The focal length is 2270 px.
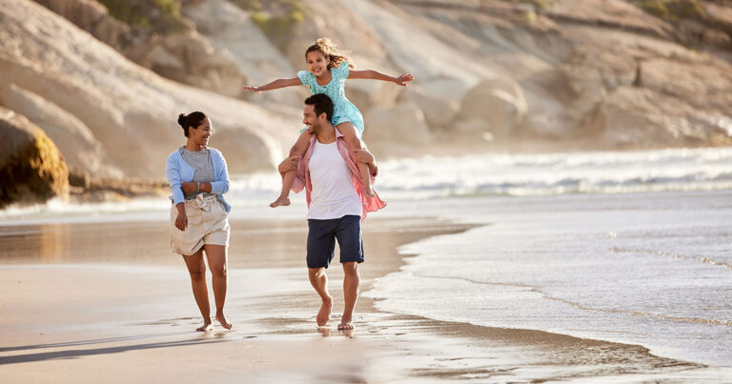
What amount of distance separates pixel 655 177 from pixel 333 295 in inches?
1445

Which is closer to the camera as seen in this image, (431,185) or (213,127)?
(431,185)

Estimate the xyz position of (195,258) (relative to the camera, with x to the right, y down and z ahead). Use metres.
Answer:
(-1.07, 0.42, 14.30)

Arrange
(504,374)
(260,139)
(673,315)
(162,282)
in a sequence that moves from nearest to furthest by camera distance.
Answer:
(504,374), (673,315), (162,282), (260,139)

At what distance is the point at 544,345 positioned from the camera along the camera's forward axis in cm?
1207

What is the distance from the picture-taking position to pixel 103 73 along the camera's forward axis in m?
70.1

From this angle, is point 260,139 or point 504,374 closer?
point 504,374

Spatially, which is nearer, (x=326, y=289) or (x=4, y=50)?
(x=326, y=289)

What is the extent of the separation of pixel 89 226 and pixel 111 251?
8133 millimetres

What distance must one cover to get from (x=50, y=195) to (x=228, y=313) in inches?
1042

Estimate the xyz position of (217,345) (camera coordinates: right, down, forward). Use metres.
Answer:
(-0.82, 0.85, 12.60)

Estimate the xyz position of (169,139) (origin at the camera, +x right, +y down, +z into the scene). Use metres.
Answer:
(-5.62, -1.50, 64.81)

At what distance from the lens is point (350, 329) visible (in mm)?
13484

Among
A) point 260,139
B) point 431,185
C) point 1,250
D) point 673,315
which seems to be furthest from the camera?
point 260,139

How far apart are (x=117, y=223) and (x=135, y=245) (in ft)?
26.5

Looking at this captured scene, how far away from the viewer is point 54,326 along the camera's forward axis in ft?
46.7

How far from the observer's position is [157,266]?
21316mm

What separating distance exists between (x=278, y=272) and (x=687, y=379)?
9673 mm

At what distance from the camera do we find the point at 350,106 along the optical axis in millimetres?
14892

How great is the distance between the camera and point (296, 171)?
575 inches

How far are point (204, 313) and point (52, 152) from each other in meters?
28.2

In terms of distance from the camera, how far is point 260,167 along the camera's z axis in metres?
66.2

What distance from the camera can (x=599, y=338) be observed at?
12.4m
